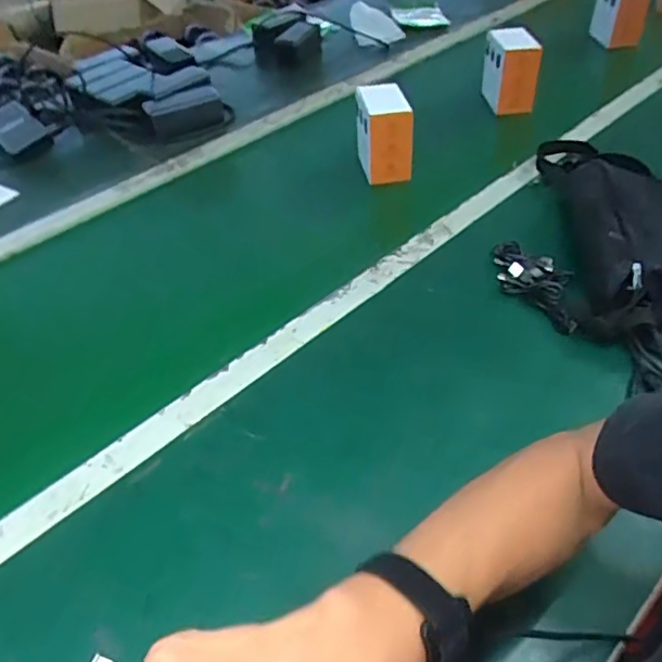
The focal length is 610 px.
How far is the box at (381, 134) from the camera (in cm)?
96.8
